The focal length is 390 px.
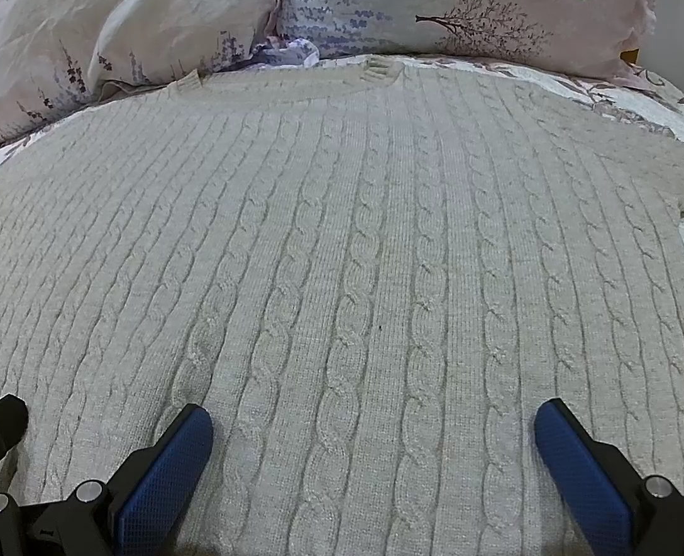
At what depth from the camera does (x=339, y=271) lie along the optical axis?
0.451 ft

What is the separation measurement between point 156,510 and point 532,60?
45.2cm

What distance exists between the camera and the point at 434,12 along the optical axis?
0.31 meters

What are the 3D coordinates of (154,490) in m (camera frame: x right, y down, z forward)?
(-0.042, 0.045, 0.069)

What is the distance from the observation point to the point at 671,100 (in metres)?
0.33

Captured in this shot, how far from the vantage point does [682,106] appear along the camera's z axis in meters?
0.33

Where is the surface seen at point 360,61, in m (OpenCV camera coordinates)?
(0.014, -0.211, 0.336)

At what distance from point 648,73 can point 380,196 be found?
51.7 centimetres

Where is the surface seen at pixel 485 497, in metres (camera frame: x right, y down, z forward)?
(0.036, 0.056, 0.084)

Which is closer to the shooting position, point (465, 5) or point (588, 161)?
point (588, 161)

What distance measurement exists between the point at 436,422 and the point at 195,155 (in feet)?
0.62

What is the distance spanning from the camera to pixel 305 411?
0.339 feet

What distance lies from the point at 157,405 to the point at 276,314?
4.9 cm

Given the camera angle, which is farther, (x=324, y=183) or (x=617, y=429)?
(x=324, y=183)

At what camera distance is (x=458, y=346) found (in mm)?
115

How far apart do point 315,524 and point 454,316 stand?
0.08 metres

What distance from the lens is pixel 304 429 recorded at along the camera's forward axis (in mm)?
100

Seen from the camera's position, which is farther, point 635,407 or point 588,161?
point 588,161

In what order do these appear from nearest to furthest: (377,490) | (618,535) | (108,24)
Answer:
(618,535), (377,490), (108,24)

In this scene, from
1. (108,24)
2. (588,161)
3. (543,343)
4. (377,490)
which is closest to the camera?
(377,490)

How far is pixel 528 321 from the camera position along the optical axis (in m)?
0.12

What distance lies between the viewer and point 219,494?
0.09 m

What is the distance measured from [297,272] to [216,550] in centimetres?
9.5
